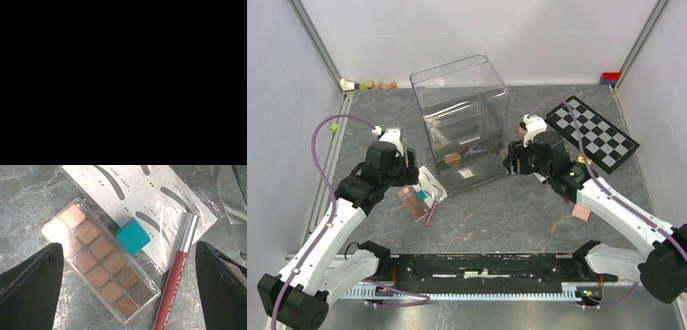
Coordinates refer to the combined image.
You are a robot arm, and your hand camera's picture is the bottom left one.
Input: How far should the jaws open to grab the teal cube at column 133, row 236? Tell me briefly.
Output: 25 mm or so.
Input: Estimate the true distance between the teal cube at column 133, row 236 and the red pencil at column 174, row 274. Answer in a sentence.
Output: That's roughly 61 mm.
